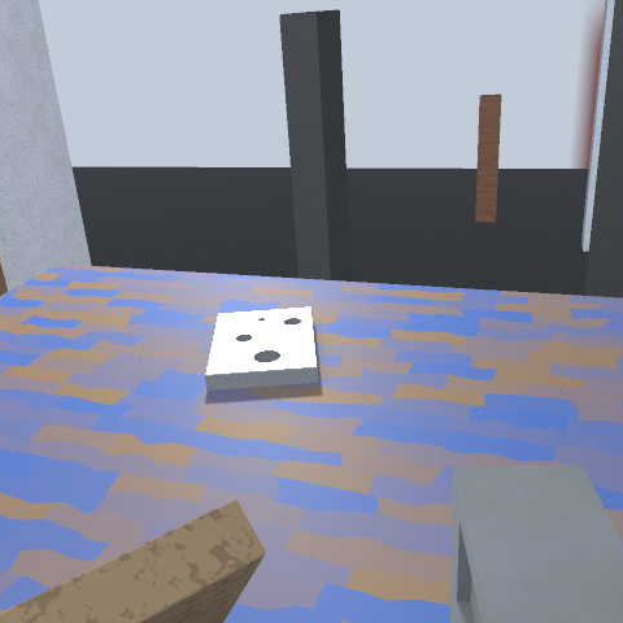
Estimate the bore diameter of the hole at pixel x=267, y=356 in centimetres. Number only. 1.6
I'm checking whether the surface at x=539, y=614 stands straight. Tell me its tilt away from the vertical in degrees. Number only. 90
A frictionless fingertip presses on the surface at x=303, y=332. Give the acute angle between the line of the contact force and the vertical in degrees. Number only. 0
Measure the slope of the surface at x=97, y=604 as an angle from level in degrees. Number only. 33
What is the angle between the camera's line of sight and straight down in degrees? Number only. 66
